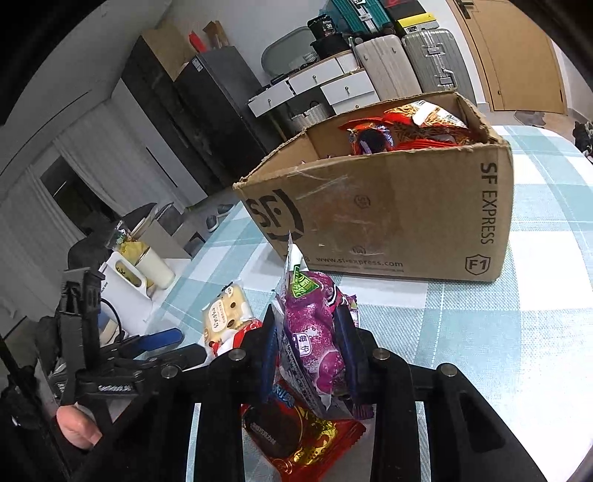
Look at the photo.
- Check: the red pack at 296,437 nearer than 0.2 meters to camera? (Y/N)
- Y
- How far is the purple snack bag at 309,333 from me, looking through this camera? No need to be exact.
- 0.11 meters
- From the camera, how far is the spot at 136,170? No need to be exact.
- 2.92 meters
- Distance of the SF cardboard box at 389,219 from the lens? No need to be exact.
- 0.14 meters
- Is the spot at 207,185 more distant from the camera than 4.7 meters? (Y/N)
- N
